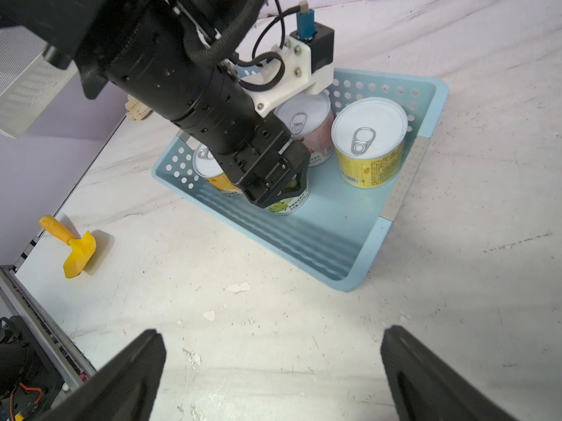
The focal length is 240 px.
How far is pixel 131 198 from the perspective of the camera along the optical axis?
0.44 meters

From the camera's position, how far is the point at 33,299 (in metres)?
0.42

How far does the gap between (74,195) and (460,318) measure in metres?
0.70

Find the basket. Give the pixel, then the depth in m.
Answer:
[331, 233], 0.286 m

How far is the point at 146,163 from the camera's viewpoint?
471 mm

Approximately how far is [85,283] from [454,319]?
0.51 meters

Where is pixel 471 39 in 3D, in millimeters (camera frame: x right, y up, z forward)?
(265, 223, 338)

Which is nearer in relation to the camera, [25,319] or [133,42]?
[133,42]

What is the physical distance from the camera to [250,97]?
205 mm

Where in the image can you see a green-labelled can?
(283, 207)

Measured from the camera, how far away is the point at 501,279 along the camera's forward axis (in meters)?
0.22

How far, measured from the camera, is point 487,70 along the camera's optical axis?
0.31m

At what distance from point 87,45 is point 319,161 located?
0.854 feet

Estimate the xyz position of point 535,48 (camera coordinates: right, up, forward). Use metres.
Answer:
(0.311, 0.186, 0.302)

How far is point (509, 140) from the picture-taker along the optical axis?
0.881ft

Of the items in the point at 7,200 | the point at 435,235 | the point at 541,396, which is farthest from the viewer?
the point at 7,200

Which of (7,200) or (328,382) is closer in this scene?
(328,382)

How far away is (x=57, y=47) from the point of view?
0.330ft

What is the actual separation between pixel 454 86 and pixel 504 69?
2.12 inches
